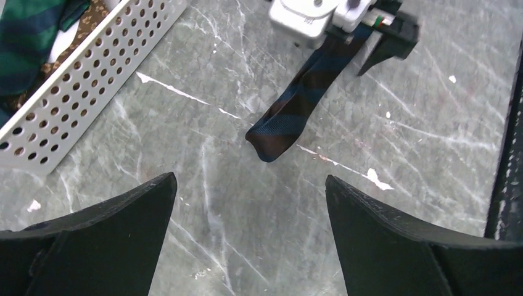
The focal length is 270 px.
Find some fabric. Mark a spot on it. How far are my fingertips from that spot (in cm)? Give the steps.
Where the fingertips would meet: at (249, 181), depth ≈ 14.9 cm
Fabric: at (273, 134), depth ≈ 26.0 cm
Ahead = object depth - fingertip depth = 26.0 - 14.9 = 11.1 cm
Right of the fingertips ≈ 1.8 cm
Down from the fingertips ≈ -3.3 cm
Straight-line distance = √(ahead² + right² + down²) = √(11.1² + 1.8² + (-3.3)²) = 11.7 cm
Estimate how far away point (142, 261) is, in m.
0.108
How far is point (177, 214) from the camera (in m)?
0.272
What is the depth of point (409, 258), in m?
0.065
